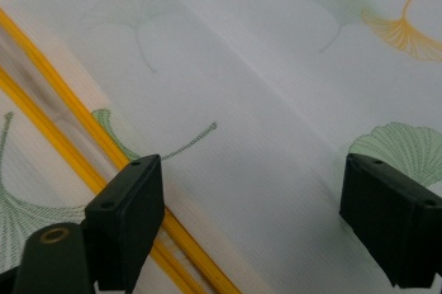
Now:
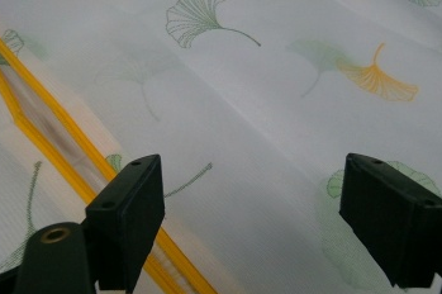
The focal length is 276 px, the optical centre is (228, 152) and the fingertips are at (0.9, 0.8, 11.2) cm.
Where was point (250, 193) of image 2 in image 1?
[259, 157]
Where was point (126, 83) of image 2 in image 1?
[116, 26]
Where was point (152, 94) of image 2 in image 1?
[148, 41]
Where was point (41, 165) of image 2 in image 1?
[13, 117]
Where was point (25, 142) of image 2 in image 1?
out of view
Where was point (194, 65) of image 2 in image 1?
[199, 9]
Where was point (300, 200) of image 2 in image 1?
[316, 168]
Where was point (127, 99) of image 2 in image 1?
[118, 46]
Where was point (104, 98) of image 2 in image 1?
[90, 43]
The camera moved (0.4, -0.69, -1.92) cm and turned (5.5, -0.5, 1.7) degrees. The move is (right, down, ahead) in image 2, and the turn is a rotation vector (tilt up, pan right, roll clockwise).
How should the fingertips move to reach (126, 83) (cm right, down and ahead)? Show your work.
Match in image 1: (116, 26)
Lens distortion: small
Corrected for the turn = (116, 26) rotated by (-5.5, 0.5, -1.7) degrees = (120, 60)
Shift in y = 60 - 83 = -23 px
Pixels from centre = 60 - 152 = -92 px
Depth = (focal length × move down - pixels from centre × move ahead) / shift = (276 × (-0.69) - (-92) × (-1.92)) / (-23) = (-190.44 - 176.64) / (-23) = -367.08 / (-23) = 16.0 cm
Right of the camera = (x - centre x) × depth / focal length = (126 - 228) × 16.0 / 276 = -5.9 cm
Down from the camera = (y - centre y) × depth / focal length = (83 - 152) × 16.0 / 276 = -4.0 cm
From the fingertips = (right, down, depth) - fingertips = (-5.9, -4.0, 16.0) - (0.9, 0.8, 11.2) = (-6.8, -4.8, 4.8) cm
Between the fingers? no
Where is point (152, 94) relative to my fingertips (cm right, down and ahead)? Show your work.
Match in image 1: (148, 41)
Lens distortion: small
Corrected for the turn = (148, 41) rotated by (-5.5, 0.5, -1.7) degrees = (150, 73)
Shift in y = 73 - 94 = -21 px
Pixels from centre = 73 - 152 = -79 px
Depth = (focal length × move down - pixels from centre × move ahead) / shift = (276 × (-0.69) - (-79) × (-1.92)) / (-21) = (-190.44 - 151.68) / (-21) = -342.12 / (-21) = 16.3 cm
Right of the camera = (x - centre x) × depth / focal length = (152 - 228) × 16.3 / 276 = -4.5 cm
Down from the camera = (y - centre y) × depth / focal length = (94 - 152) × 16.3 / 276 = -3.4 cm
From the fingertips = (right, down, depth) - fingertips = (-4.5, -3.4, 16.3) - (0.9, 0.8, 11.2) = (-5.4, -4.2, 5.1) cm
Between the fingers? no
